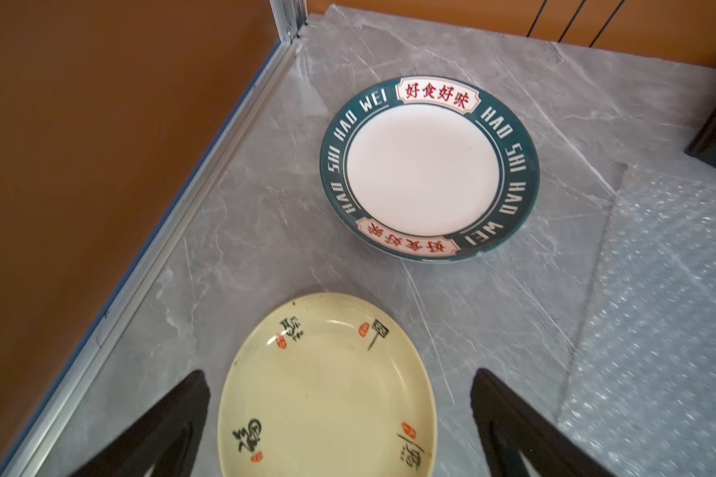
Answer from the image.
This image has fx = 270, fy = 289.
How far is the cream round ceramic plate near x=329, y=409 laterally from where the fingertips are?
left: 8 mm
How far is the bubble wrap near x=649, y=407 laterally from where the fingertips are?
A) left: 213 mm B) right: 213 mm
B) right: 213 mm
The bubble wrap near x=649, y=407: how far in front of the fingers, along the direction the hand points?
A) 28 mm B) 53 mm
B) 53 mm
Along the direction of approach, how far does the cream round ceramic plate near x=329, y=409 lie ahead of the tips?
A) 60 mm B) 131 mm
A) 60 mm
